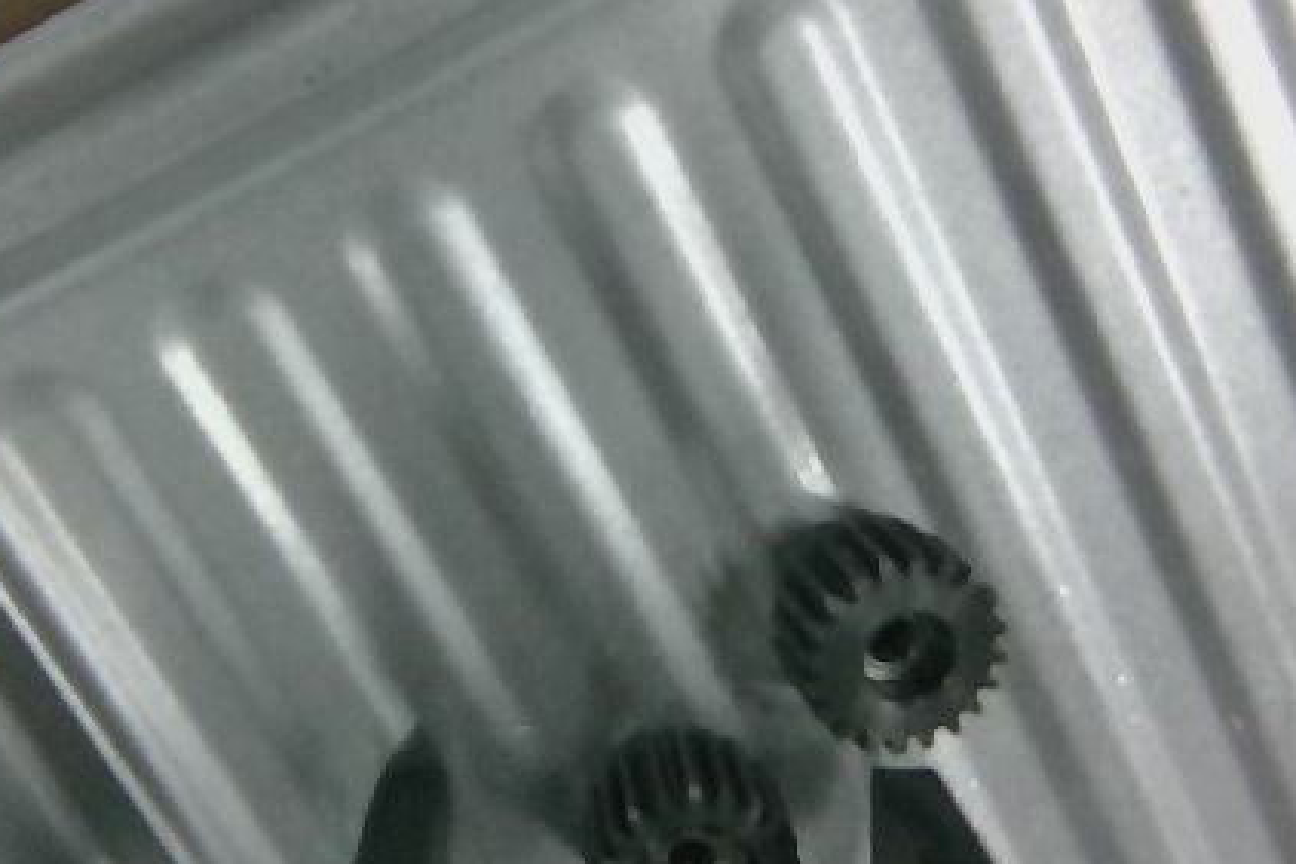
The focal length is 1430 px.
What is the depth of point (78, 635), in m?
0.145
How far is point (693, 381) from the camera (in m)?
0.145
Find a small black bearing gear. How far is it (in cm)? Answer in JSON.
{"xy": [690, 850], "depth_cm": 15.1}
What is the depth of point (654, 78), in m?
0.138
